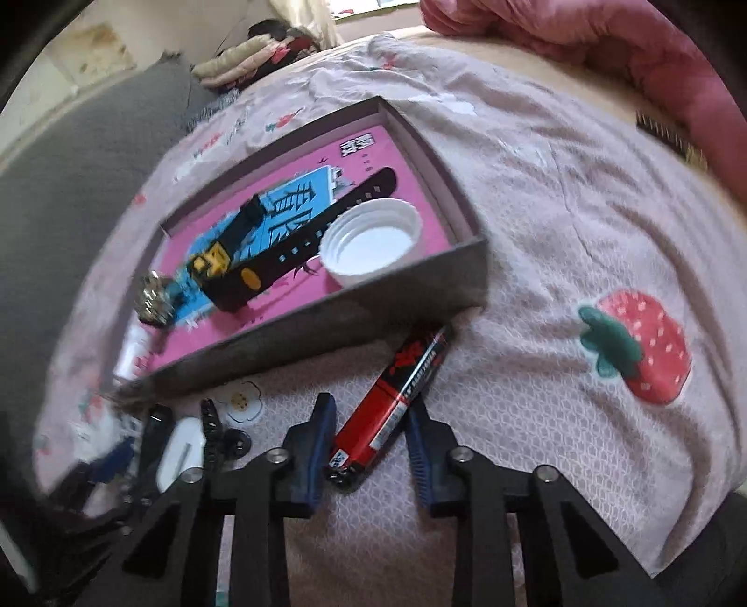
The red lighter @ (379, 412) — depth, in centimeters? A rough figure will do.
10 cm
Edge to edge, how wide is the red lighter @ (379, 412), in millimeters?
16 mm
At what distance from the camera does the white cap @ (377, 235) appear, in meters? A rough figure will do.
0.14 m
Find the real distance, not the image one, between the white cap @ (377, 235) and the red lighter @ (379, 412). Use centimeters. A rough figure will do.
8 cm
